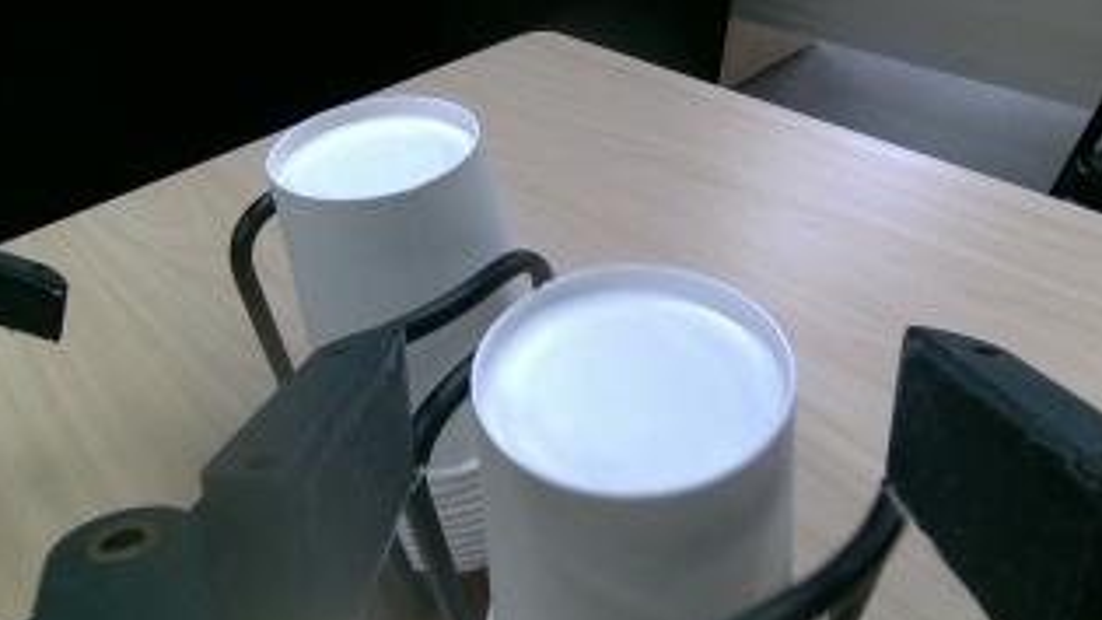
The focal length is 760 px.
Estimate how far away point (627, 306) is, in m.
0.151
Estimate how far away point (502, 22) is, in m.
1.075
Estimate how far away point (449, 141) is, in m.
0.192
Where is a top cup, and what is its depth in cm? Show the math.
Position in the image: (634, 418)
Edge pixels: (484, 507), (792, 507)
Size in the image = 792 - 484 = 308 px
True size ≈ 5.4 cm
Distance from the camera = focal length · true size / size in the image = 760 · 5.4 / 308 = 13.3 cm
